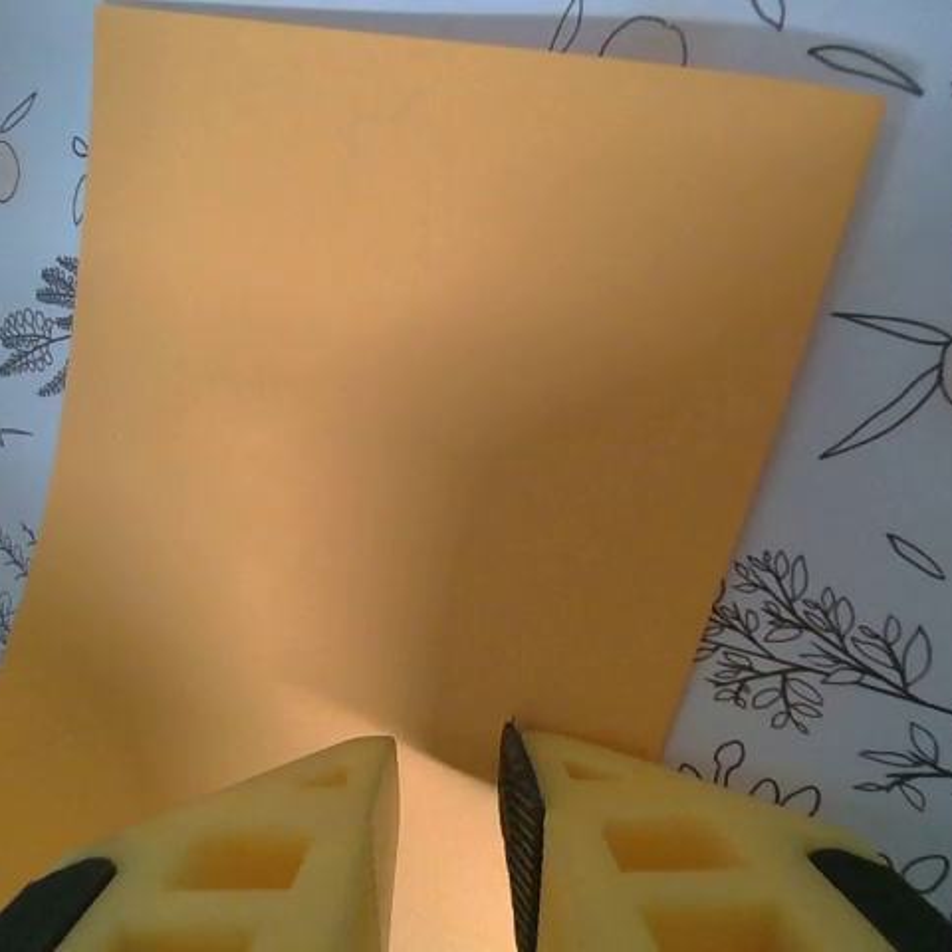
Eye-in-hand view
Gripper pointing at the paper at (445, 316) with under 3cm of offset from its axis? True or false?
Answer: false
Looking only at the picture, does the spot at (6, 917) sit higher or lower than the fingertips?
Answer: lower
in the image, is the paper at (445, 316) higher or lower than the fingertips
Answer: higher
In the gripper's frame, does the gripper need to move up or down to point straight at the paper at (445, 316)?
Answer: up
